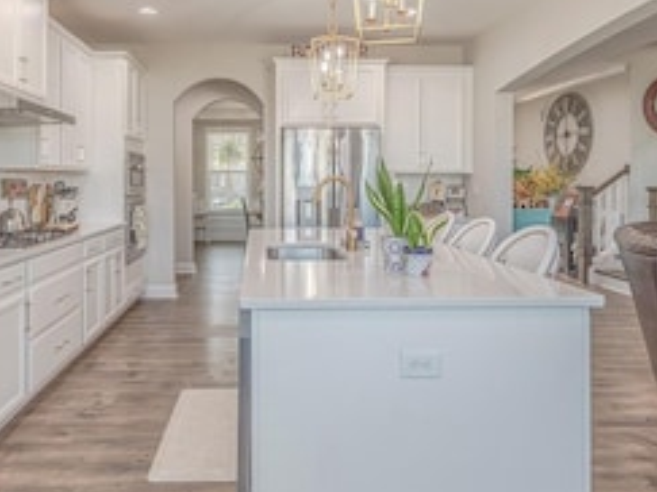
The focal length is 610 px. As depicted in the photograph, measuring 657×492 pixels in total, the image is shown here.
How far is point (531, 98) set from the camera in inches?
383

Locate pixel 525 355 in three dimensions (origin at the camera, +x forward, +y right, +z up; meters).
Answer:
(1.96, 0.58, -0.31)

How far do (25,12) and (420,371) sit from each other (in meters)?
3.11

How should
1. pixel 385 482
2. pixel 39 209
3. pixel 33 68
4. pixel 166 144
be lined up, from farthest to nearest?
pixel 166 144 → pixel 39 209 → pixel 33 68 → pixel 385 482

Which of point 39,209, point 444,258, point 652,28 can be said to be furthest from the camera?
point 652,28

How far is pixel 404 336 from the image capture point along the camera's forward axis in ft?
6.30

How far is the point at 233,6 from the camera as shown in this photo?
187 inches

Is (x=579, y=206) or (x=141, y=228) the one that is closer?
(x=141, y=228)

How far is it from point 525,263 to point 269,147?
3905 millimetres

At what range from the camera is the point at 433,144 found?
6031 mm

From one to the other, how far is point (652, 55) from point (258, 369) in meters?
6.95

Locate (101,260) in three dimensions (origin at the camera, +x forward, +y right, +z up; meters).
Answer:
(4.40, -1.69, -0.08)

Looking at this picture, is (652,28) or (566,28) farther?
(652,28)

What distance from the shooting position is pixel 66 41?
4.28 m

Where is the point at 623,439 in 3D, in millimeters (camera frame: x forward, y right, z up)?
(3083, 1336, -861)

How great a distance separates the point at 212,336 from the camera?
4.74 meters

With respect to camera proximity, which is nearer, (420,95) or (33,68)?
(33,68)

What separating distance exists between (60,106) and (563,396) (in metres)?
3.77

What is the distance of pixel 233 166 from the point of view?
1105cm

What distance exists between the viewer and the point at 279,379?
1.89 meters

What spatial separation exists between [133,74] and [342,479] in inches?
178

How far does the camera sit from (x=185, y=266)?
7679 millimetres

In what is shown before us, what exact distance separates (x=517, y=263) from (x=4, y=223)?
3.14 metres
